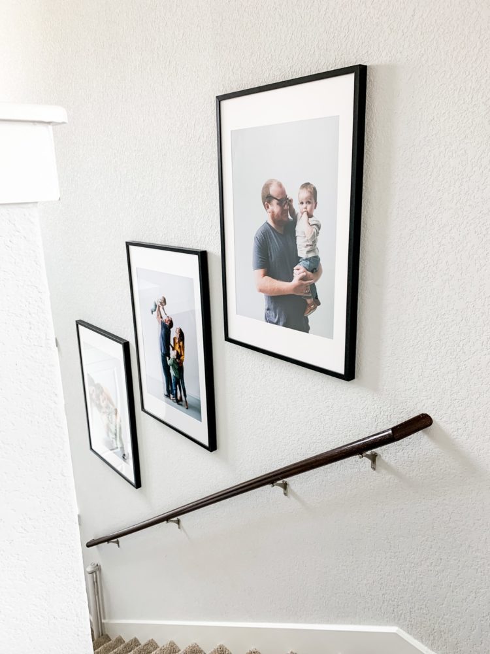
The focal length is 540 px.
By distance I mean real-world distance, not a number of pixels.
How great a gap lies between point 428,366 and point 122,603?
2.95m

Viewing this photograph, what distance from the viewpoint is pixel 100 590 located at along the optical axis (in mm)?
3721

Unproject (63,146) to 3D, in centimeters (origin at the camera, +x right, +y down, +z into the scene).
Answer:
(-95, -94, 281)

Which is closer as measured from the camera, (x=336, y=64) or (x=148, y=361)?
(x=336, y=64)

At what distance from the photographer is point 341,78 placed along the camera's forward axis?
1.38 metres

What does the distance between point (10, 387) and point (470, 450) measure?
3.64ft

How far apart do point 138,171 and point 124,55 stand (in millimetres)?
467

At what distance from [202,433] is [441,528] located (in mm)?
1085

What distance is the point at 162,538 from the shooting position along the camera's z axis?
283 centimetres

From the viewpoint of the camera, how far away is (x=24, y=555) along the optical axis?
70 centimetres

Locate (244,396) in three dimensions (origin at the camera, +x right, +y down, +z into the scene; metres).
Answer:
(0.00, 0.26, 2.04)

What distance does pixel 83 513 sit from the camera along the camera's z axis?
12.4 feet

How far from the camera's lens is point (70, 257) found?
9.94 ft

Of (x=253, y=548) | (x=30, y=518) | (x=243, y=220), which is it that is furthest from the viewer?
(x=253, y=548)

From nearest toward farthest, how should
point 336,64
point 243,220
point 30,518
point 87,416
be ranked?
point 30,518 → point 336,64 → point 243,220 → point 87,416

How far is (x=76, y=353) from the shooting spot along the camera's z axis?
3.29 m

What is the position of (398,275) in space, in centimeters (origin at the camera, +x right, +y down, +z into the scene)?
(40, -13, 141)

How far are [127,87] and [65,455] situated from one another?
1.97 metres

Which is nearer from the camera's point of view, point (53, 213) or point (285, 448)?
point (285, 448)

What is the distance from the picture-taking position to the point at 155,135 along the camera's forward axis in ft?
7.09

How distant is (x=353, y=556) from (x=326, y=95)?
139 centimetres

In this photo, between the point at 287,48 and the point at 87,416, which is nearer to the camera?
the point at 287,48

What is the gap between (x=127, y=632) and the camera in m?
3.40
